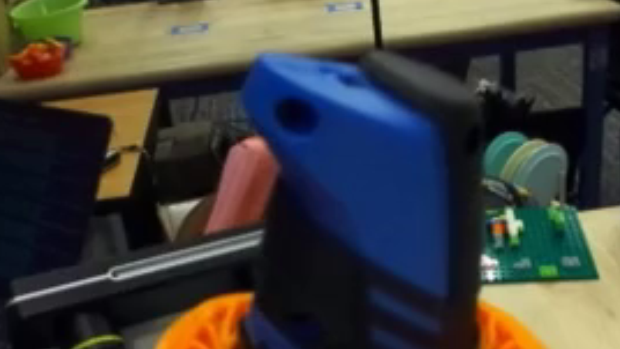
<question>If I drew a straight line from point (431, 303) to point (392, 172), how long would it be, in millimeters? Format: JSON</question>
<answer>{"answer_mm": 20}</answer>
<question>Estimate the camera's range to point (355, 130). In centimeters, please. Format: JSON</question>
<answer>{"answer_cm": 11.5}</answer>
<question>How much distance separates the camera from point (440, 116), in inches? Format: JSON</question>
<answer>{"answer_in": 4.4}</answer>
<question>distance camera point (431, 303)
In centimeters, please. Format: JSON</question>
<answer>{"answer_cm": 11.7}</answer>
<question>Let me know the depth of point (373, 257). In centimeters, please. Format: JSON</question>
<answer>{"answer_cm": 11.9}</answer>
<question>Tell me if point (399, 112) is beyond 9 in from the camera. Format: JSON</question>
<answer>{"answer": false}</answer>
